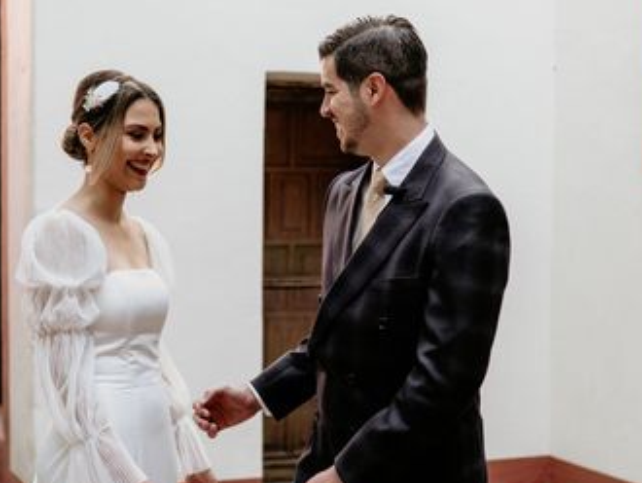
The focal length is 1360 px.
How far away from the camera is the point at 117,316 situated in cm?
352

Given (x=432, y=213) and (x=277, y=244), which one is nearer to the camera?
(x=432, y=213)

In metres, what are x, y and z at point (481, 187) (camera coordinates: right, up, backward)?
(0.36, 0.12, -3.05)

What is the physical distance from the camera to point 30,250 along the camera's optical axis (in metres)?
3.47

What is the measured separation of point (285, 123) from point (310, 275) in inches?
35.3

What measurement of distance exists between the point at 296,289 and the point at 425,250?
4.85 metres

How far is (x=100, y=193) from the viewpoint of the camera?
142 inches

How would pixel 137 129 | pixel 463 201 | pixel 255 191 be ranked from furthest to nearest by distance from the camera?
pixel 255 191
pixel 137 129
pixel 463 201

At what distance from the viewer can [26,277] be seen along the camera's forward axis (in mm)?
3464

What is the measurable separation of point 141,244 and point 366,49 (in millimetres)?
976

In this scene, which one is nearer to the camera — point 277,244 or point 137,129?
point 137,129

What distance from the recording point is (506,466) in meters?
7.51

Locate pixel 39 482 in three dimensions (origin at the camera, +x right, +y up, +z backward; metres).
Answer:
(-0.75, -0.64, -3.56)

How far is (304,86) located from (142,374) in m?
3.85

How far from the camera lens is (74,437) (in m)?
3.37

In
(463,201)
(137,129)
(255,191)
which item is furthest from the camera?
(255,191)

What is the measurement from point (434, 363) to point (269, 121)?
489cm

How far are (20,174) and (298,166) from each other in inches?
72.8

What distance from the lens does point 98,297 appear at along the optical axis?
349 centimetres

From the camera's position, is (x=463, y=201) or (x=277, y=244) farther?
(x=277, y=244)

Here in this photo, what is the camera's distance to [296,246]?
7886 millimetres

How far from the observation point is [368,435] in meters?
2.96

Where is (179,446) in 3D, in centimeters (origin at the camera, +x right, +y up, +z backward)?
(-40, -58, -384)
